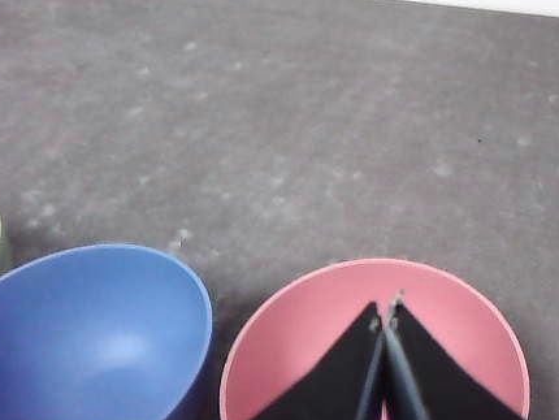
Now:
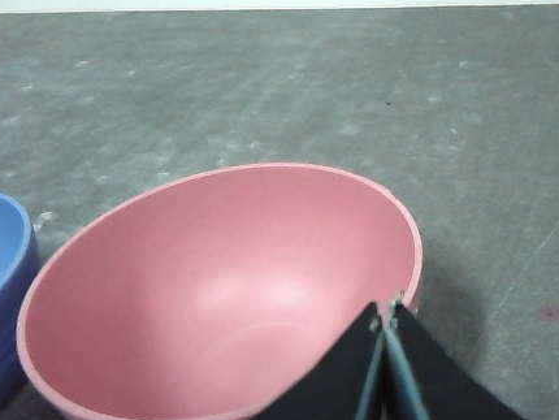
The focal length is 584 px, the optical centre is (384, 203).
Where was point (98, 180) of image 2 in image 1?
[223, 198]
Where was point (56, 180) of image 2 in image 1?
[186, 192]
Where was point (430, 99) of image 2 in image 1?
[520, 141]
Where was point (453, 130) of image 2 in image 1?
[539, 184]
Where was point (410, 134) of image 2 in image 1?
[499, 184]
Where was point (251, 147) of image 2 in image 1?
[355, 178]
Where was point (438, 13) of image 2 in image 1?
[530, 24]
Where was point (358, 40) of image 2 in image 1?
[450, 52]
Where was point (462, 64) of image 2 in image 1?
[551, 99]
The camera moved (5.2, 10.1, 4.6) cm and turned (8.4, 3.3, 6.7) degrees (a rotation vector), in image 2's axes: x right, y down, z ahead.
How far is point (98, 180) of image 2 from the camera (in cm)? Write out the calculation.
Match in image 1: (223, 198)
Lens distortion: small
Without the rotation = (223, 198) rotated by (-8.4, -3.3, -6.7) degrees = (190, 306)
Disparity in y = 306 − 180 = 126 px
Pixels from centre = 306 − 203 = 103 px
Depth = (focal length × move down − pixels from centre × move ahead) ÷ disparity = (584 × 10.1 − 103 × 4.6) ÷ 126 = (5898.4 − 473.8) ÷ 126 = 5424.6 ÷ 126 = 43.1 cm
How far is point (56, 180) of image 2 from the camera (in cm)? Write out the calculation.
Match in image 1: (186, 192)
Lens distortion: small
Without the rotation = (186, 192) rotated by (-8.4, -3.3, -6.7) degrees = (150, 305)
Disparity in y = 305 − 180 = 125 px
Pixels from centre = 305 − 203 = 102 px
Depth = (focal length × move down − pixels from centre × move ahead) ÷ disparity = (584 × 10.1 − 102 × 4.6) ÷ 125 = (5898.4 − 469.2) ÷ 125 = 5429.2 ÷ 125 = 43.4 cm
